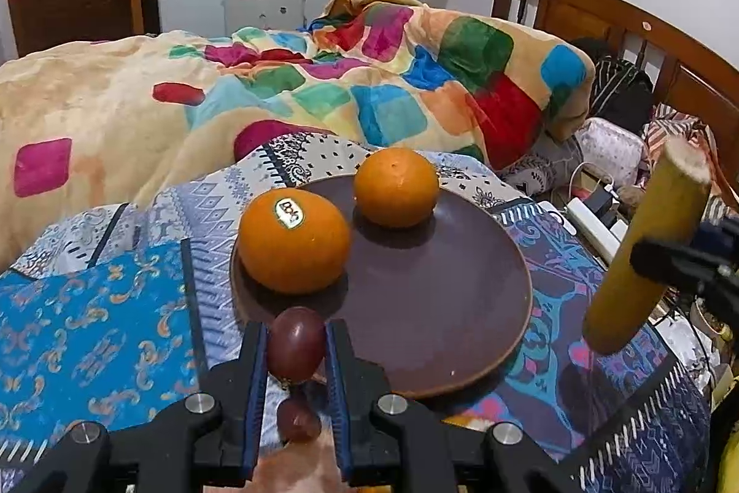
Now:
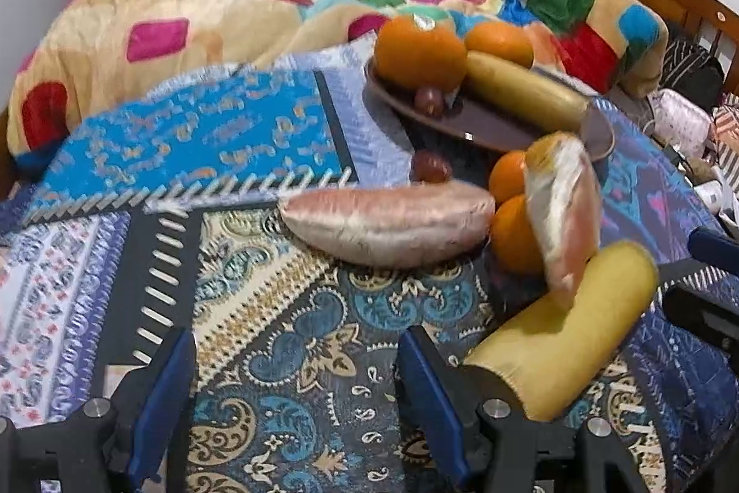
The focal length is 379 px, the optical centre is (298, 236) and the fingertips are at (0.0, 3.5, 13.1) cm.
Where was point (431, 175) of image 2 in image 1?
[296, 437]
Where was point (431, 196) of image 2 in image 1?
[289, 485]
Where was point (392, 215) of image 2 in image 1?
out of view
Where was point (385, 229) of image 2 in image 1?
out of view
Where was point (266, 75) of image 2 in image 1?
[131, 259]
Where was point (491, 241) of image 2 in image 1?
out of view
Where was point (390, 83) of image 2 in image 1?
[259, 285]
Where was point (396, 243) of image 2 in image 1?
out of view
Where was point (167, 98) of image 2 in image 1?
[36, 300]
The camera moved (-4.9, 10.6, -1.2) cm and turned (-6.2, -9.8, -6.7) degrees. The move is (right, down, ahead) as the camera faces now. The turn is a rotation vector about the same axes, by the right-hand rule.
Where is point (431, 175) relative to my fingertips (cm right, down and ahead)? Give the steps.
Same point in image 1: (296, 437)
Lens distortion: too large to triangulate
Estimated depth ≈ 17.7 cm
Right of the camera ≈ 6.6 cm
Down from the camera ≈ -3.0 cm
Offset = (right, down, depth) − fingertips = (6.6, -3.0, 17.7) − (0.0, 3.5, 13.1) = (6.6, -6.5, 4.6) cm
Between the fingers? no
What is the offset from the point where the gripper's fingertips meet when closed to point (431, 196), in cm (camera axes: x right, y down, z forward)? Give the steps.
Same point in image 1: (289, 485)
Lens distortion: too large to triangulate
Estimated depth ≈ 15.2 cm
Right of the camera ≈ 5.6 cm
Down from the camera ≈ -1.7 cm
Offset = (right, down, depth) − fingertips = (5.6, -1.7, 15.2) − (0.0, 3.5, 13.1) = (5.6, -5.2, 2.1) cm
Between the fingers? no
